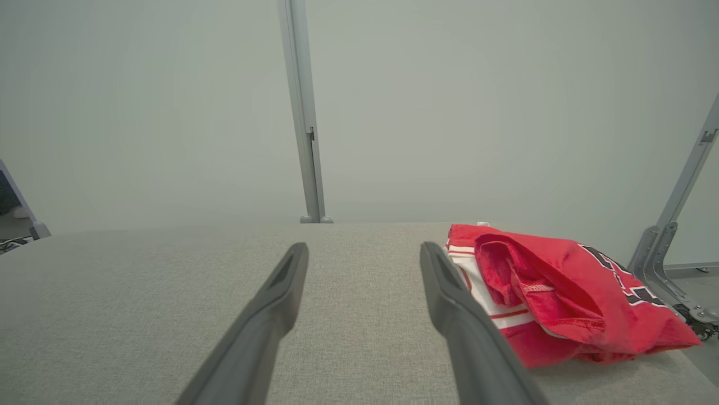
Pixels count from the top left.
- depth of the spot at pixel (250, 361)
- 6.2cm
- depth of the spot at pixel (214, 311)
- 31.9cm
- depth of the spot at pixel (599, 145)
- 68.6cm
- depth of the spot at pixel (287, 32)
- 63.7cm
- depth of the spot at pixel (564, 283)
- 24.0cm
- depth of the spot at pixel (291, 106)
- 71.4cm
